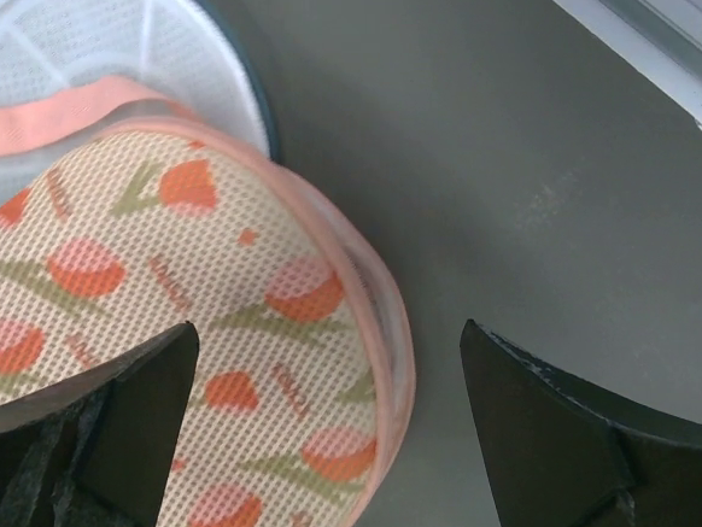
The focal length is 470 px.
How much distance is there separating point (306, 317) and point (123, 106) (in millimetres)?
125

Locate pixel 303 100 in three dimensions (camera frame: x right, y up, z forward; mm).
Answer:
(-21, 70, 204)

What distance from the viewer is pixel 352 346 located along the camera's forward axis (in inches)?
6.61

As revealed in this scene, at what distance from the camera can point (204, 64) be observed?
191mm

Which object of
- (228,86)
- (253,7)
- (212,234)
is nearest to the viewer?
(212,234)

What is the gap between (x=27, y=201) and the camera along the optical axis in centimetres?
17.9

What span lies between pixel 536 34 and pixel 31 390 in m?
0.235

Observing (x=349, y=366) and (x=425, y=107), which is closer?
(x=349, y=366)

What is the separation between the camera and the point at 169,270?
168 mm

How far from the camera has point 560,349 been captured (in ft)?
0.588

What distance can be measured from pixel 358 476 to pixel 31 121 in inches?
8.29

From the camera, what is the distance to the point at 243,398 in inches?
6.76

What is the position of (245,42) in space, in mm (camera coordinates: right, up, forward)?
(-47, 99, 210)

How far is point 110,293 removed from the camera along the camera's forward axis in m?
0.174

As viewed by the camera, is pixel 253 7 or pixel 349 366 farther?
pixel 253 7

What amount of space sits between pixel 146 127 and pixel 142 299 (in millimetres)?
63

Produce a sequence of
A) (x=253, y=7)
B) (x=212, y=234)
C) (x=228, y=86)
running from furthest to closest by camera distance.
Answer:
(x=253, y=7), (x=228, y=86), (x=212, y=234)

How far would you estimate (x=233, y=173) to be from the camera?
16.3 centimetres

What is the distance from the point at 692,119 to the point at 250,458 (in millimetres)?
199

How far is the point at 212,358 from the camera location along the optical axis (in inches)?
6.68

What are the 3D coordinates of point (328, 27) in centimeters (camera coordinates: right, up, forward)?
(-0.9, 10.0, 20.0)

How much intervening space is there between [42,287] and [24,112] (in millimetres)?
91
